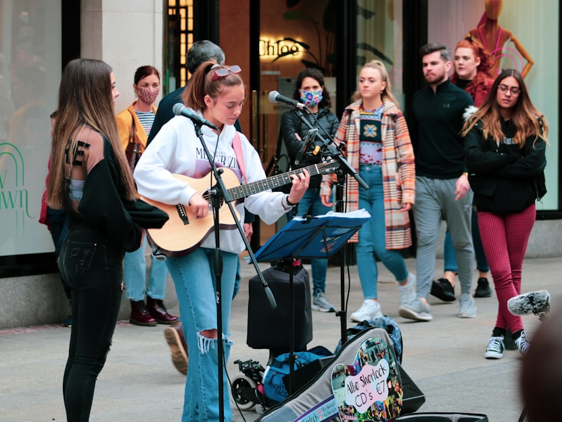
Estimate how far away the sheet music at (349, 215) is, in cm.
840.7
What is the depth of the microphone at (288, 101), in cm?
872.9
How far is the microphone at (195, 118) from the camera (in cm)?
783.6
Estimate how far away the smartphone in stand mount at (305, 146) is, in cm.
890.7
